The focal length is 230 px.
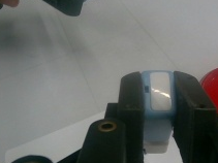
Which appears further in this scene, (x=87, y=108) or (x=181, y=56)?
(x=181, y=56)

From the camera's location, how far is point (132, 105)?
0.249 feet

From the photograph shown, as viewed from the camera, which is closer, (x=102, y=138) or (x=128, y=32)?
(x=102, y=138)

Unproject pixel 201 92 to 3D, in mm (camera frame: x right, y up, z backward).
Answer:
(34, -4, -80)

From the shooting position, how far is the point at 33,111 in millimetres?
232

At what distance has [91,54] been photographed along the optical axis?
0.27 m

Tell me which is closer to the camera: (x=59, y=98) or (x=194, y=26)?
(x=59, y=98)

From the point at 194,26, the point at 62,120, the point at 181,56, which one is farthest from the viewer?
the point at 194,26

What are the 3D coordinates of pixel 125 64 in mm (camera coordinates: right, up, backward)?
(19, 19, -250)

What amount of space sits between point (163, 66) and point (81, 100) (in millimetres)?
94

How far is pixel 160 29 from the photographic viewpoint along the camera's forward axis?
27.8 centimetres

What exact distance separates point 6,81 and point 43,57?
0.05 metres

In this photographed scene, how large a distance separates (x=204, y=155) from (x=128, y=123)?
28mm

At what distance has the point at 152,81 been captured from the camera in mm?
94

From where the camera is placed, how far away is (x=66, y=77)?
25.4 centimetres

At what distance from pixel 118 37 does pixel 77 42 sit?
2.07 inches

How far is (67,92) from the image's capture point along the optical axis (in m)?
0.24

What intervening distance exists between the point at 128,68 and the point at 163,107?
0.16 meters

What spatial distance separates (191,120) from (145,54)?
0.19 meters

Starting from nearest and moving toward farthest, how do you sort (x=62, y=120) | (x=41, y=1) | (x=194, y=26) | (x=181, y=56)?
(x=62, y=120), (x=181, y=56), (x=194, y=26), (x=41, y=1)

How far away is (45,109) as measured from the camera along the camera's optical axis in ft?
0.76

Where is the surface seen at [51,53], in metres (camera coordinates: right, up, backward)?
(-0.070, 0.035, -0.285)

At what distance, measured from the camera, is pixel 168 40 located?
0.26 metres
